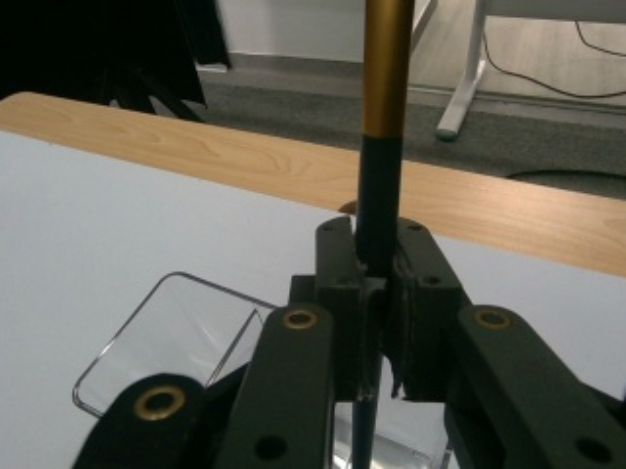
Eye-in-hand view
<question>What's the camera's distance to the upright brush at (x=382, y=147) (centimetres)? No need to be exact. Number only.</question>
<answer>8</answer>
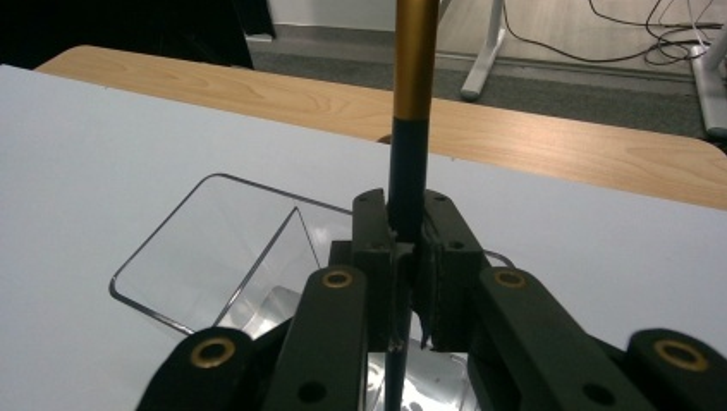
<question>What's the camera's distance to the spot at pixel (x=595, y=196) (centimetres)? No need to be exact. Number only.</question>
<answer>25</answer>
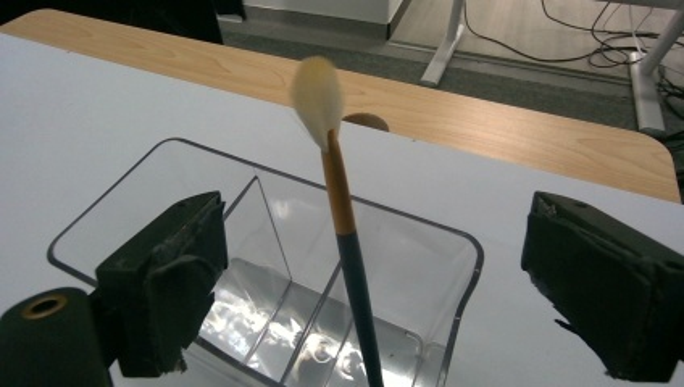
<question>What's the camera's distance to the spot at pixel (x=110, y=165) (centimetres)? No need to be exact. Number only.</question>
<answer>28</answer>
